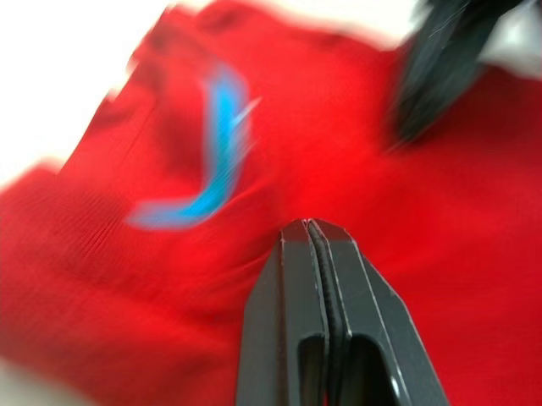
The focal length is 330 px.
Which of point column 330, row 273 and point column 179, row 16 is at the greater distance from the camera? Reply in plain English.
Of point column 330, row 273 and point column 179, row 16, the one with the larger depth is point column 179, row 16.

checking depth order, point column 141, row 115 or point column 110, row 242 nearer the camera? Reply in plain English.
Of point column 141, row 115 and point column 110, row 242, the camera is closer to point column 110, row 242.

Which is further off, point column 261, row 31 or point column 100, row 237? Reply in plain English.
Of point column 261, row 31 and point column 100, row 237, the one sitting further away is point column 261, row 31.

How far away does point column 112, row 236 sit from the point where this was shot in centimetres? Reply in plain English.
From the lens, point column 112, row 236 is about 9.4 centimeters away.

